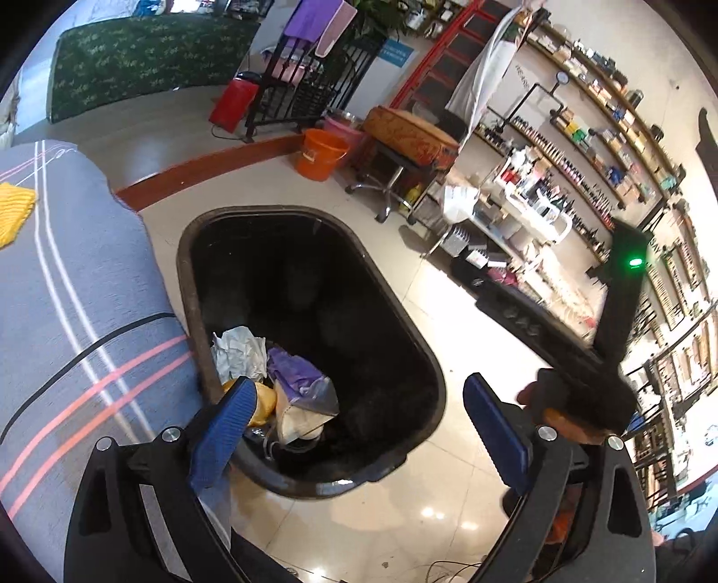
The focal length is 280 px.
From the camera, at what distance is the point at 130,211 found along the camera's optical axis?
0.152 metres

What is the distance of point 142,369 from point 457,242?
1514mm

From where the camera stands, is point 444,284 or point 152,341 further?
point 444,284

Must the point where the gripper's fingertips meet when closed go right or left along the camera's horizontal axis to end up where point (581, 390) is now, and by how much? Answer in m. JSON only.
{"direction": "right", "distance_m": 0.118}

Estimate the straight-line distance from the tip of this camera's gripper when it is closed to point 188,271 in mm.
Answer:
169

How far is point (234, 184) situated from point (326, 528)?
1.473 metres

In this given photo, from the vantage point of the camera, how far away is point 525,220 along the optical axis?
3.898 ft

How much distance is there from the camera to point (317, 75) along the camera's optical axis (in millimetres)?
1297

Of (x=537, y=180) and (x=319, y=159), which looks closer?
(x=537, y=180)

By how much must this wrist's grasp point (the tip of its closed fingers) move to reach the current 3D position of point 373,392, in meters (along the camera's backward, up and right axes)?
(-0.205, -0.078, 0.017)

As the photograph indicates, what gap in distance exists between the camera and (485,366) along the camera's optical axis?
127.3cm

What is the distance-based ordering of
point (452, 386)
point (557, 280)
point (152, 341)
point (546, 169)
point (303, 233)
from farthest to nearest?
point (557, 280), point (546, 169), point (452, 386), point (303, 233), point (152, 341)

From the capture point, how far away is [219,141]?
113.9 centimetres

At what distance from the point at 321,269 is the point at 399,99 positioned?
1.774m

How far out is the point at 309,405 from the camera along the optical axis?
34.9cm

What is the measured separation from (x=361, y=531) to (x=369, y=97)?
8.198 ft

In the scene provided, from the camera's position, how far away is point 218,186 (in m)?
1.137

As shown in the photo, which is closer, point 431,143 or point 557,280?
point 431,143

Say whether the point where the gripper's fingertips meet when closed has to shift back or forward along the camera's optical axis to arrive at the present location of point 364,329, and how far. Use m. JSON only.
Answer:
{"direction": "forward", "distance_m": 0.202}

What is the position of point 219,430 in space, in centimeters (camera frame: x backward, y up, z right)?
(-7.4, -4.1, -4.5)

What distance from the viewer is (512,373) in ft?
4.437

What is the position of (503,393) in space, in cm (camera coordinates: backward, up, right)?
(-122.4, -46.7, 73.6)

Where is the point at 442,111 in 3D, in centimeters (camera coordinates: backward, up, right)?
(-140.4, 122.3, 53.0)

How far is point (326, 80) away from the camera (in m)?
1.447

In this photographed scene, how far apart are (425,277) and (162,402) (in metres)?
1.443

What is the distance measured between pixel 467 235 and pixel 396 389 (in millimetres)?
1344

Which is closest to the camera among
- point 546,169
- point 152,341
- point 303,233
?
point 152,341
